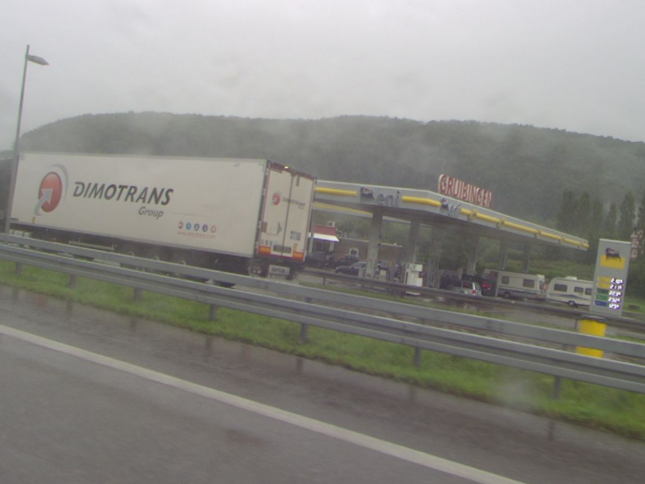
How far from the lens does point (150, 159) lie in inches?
892

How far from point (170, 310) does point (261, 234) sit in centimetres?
791

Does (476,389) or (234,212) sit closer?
(476,389)

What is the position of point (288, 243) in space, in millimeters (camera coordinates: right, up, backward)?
(-1084, -45, -20576)

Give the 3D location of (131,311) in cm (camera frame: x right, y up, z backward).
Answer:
(-333, -117, -1133)

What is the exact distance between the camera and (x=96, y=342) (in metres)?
8.24

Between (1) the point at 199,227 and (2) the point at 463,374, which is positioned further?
(1) the point at 199,227

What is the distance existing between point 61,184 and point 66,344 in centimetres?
1918

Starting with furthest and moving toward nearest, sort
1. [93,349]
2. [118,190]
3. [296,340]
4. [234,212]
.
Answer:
[118,190] → [234,212] → [296,340] → [93,349]

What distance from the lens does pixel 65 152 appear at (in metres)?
25.4

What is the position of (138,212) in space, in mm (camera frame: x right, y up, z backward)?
(-6428, 967, -22770)

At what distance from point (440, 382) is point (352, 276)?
21.9 m

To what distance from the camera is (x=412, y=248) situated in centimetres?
4389

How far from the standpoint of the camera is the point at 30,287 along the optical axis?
13.1m

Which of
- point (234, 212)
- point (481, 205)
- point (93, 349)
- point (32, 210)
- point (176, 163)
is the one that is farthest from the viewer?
point (481, 205)

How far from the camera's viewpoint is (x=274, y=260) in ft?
65.6

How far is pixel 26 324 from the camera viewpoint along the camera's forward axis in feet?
29.0

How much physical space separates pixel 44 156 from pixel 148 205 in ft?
22.4

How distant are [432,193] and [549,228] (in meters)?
22.5

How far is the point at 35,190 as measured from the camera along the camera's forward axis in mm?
26532

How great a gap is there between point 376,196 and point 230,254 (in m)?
17.0

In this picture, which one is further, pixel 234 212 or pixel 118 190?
pixel 118 190

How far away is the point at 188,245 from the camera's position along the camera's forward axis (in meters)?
21.1
